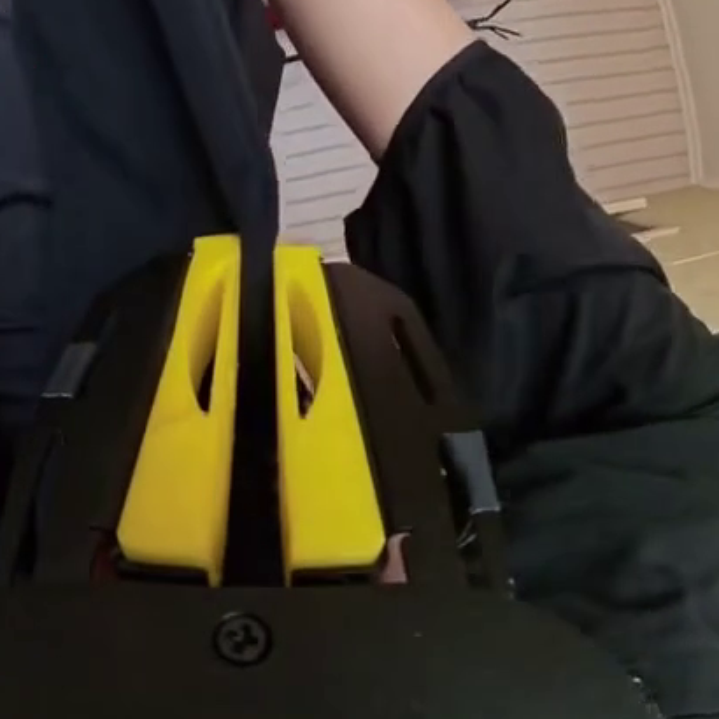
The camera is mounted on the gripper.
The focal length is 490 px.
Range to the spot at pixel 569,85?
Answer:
2.46 m
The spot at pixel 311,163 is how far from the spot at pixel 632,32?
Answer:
2.17 m
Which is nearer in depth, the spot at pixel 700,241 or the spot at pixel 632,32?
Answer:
the spot at pixel 700,241
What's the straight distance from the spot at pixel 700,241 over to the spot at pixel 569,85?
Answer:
1.30 m
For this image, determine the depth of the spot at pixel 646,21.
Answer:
2.34 m
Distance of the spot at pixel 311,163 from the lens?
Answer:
2.55 m
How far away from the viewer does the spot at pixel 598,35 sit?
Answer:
2.36 m
